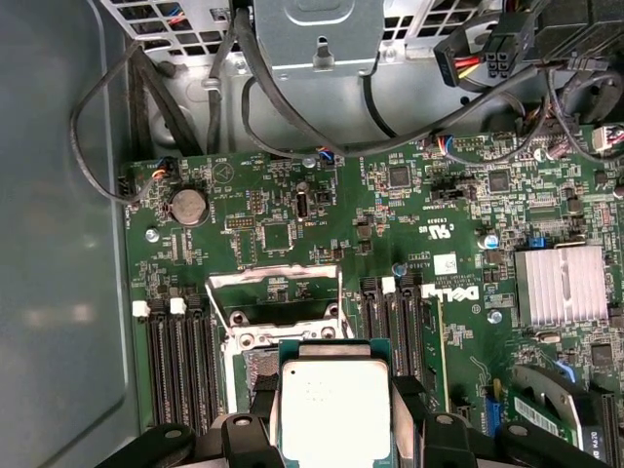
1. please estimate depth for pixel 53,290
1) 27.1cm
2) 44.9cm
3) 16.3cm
3
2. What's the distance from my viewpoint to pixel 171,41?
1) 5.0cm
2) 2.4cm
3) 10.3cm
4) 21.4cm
4
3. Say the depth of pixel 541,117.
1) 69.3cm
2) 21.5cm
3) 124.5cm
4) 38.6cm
2
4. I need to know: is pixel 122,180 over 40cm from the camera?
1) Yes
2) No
2
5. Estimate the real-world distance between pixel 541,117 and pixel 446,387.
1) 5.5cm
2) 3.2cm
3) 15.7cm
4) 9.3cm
3
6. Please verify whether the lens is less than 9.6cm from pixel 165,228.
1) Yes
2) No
2
